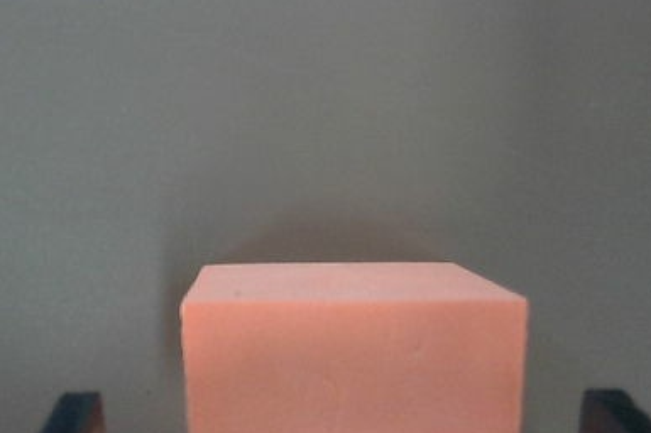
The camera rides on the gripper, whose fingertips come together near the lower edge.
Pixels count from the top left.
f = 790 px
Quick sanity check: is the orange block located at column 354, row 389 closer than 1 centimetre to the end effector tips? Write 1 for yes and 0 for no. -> 0
